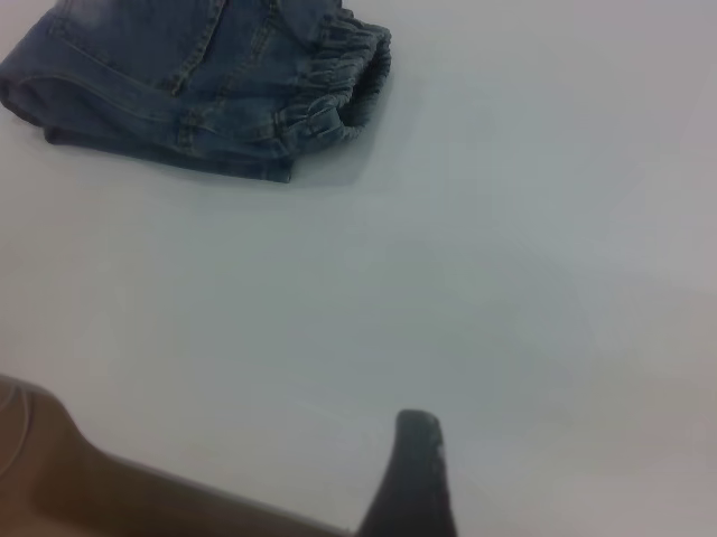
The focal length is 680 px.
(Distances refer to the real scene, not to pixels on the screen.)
Calculate the distance from the point at x=111, y=378 to the point at x=610, y=483. No need to be exact. Don't use digits.
=> Thirty-one centimetres
Depth estimate for the point at x=73, y=399, please. No need to be exact. Don't use digits.
=> Forty-three centimetres
In this image, which is closer: the point at x=300, y=232 or the point at x=610, y=483?
=> The point at x=610, y=483
Which of the two, the point at x=608, y=321 or the point at x=638, y=83, is further from the camera?
=> The point at x=638, y=83
Work out how far the point at x=111, y=378 is from the camera's viewpoint. No need to be exact. Don't use digits.
=> Forty-four centimetres
